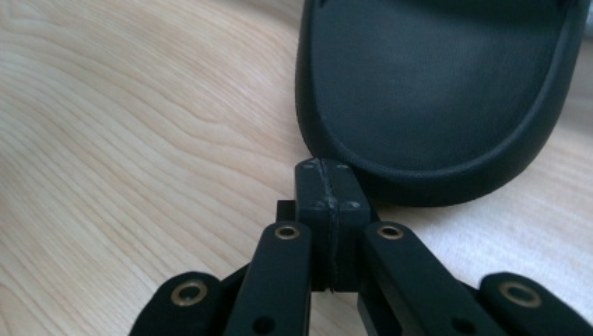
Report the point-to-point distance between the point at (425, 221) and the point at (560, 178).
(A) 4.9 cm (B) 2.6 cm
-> (A) 4.9 cm
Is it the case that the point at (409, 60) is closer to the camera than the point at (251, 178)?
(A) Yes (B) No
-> (A) Yes
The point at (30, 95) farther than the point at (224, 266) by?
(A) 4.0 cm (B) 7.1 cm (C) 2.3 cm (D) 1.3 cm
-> (B) 7.1 cm
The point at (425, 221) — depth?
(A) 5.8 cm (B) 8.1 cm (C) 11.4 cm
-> (C) 11.4 cm
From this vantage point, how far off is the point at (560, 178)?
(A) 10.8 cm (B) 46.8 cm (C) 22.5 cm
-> (A) 10.8 cm
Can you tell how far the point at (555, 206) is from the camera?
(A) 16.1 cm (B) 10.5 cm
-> (B) 10.5 cm
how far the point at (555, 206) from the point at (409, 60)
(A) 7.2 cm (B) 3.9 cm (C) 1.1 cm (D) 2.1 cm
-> (A) 7.2 cm
